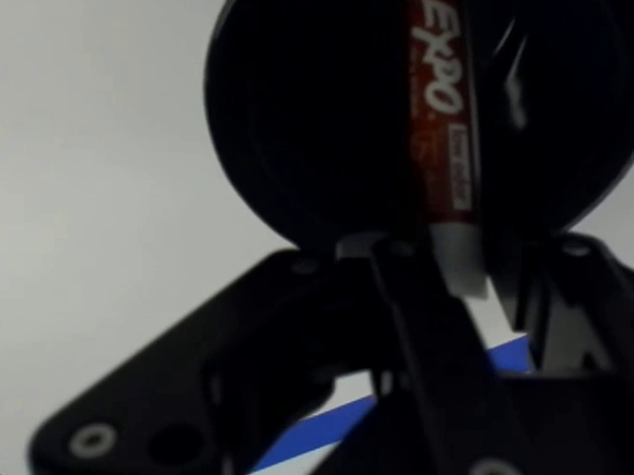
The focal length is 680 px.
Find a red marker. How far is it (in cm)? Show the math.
Pixel: (441, 92)
Edge pixels: (410, 114), (474, 110)
Span in the image = √((474 − 410)² + (114 − 110)²) = 64 px
True span ≈ 1.5 cm
Depth = focal length × true span / span in the image = 680 × 1.5 / 64 = 15.9 cm
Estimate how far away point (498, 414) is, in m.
0.078
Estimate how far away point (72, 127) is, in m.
0.262
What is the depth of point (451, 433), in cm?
7.4
